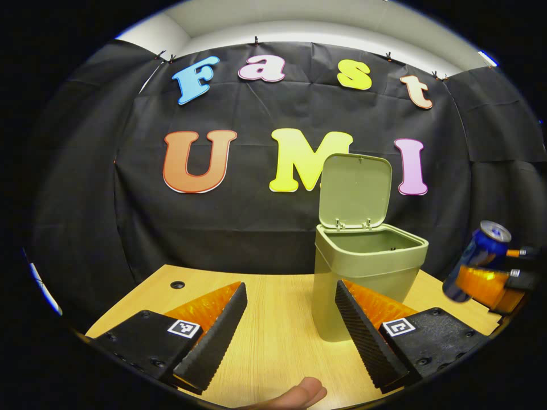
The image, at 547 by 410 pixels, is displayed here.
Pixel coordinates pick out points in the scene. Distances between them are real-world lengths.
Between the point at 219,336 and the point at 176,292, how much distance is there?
49.6 centimetres

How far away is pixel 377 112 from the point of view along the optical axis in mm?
656

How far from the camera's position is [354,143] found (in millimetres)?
680

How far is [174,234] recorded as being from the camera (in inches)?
23.89

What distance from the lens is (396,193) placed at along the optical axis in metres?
0.662

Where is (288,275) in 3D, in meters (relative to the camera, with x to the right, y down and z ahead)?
(0.049, 0.287, 0.603)

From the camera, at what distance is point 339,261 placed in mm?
230

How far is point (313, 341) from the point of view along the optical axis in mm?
277

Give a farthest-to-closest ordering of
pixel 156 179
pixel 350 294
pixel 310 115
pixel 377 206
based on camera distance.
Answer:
pixel 310 115
pixel 156 179
pixel 377 206
pixel 350 294

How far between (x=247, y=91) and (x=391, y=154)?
2.298 ft

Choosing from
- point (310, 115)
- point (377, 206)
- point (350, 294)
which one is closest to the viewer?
point (350, 294)

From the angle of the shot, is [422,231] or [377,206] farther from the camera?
[422,231]

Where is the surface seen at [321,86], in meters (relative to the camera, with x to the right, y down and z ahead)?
(0.198, -0.621, 0.651)

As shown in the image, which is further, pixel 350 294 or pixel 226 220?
pixel 226 220

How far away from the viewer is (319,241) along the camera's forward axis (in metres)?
0.333

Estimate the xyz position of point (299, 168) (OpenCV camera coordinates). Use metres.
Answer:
(0.098, -0.158, 0.668)

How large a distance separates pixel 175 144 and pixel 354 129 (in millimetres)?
744

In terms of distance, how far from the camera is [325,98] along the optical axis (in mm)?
662

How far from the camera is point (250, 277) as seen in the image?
0.587 meters

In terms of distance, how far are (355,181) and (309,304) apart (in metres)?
0.386

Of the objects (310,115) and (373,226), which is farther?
(310,115)

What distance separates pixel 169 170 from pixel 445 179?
122.8cm
